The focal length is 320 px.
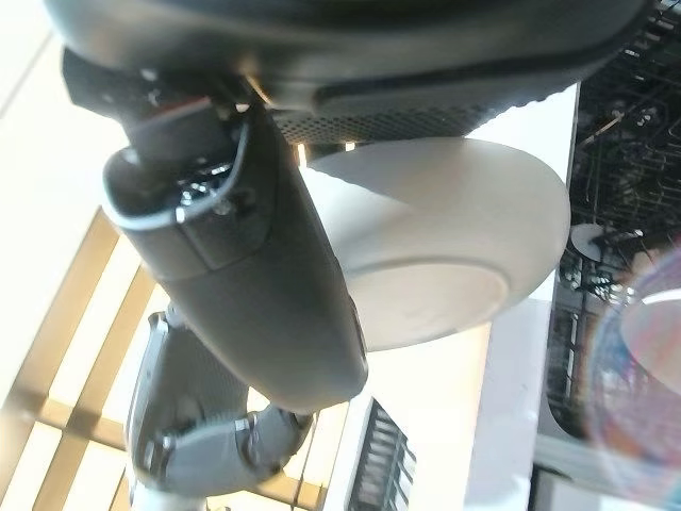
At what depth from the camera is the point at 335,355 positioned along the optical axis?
8.3 centimetres

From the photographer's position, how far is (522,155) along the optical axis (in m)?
0.122

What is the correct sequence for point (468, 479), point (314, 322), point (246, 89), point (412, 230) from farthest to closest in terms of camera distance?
point (468, 479), point (412, 230), point (314, 322), point (246, 89)

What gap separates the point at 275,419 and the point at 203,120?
13.2 cm

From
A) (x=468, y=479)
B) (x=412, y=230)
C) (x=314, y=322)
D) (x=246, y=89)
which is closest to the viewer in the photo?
(x=246, y=89)

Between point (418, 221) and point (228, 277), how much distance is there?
0.235ft

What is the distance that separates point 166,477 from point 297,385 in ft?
0.419

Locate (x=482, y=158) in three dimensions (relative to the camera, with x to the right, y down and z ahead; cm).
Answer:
(4.9, -3.7, 11.2)

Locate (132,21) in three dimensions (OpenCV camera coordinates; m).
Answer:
(-0.025, -0.029, 0.039)

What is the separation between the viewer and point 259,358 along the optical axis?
7.6 cm

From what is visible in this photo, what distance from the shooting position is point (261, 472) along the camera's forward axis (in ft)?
0.489

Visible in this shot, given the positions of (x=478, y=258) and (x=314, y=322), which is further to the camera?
(x=478, y=258)

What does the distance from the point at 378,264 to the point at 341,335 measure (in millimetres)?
40

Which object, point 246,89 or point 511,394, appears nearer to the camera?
point 246,89

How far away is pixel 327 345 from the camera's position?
0.079 metres

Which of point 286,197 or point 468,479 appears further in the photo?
point 468,479

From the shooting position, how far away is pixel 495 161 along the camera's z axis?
11.5 centimetres

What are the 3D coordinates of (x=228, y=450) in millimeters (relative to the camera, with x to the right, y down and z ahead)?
(-53, 88, 152)

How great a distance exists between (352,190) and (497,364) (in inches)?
7.04

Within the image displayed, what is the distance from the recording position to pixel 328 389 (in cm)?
9.0

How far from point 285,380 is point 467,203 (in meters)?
0.083

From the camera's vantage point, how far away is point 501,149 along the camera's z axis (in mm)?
117

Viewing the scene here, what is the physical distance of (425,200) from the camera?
0.110 meters
